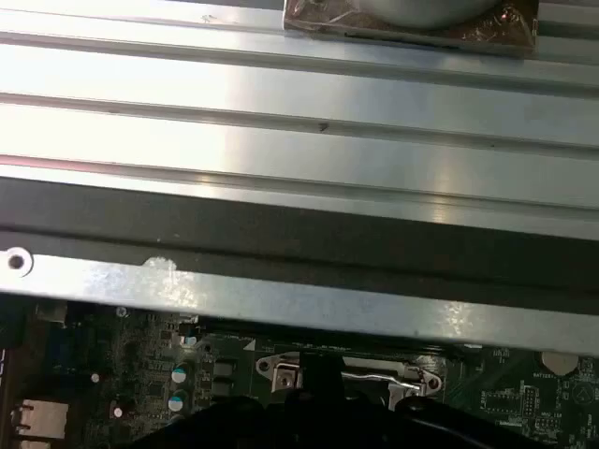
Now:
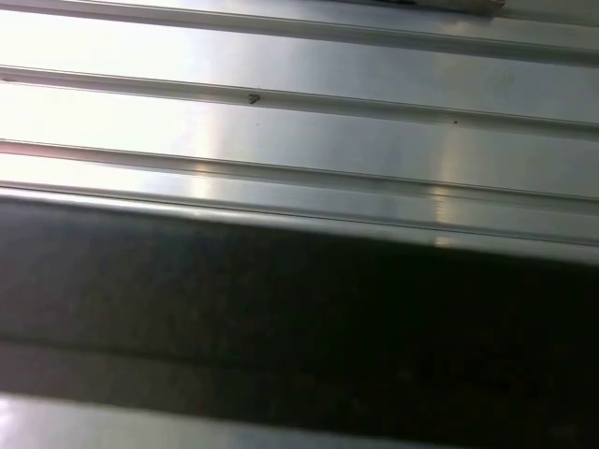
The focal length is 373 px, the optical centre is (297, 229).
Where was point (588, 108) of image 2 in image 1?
out of view
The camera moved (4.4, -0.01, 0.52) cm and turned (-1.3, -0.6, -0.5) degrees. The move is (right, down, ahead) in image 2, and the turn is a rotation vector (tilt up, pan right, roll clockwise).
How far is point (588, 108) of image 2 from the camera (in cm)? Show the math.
Same point in image 1: out of view, so can't triangulate
Depth by eye ≈ 19.9 cm
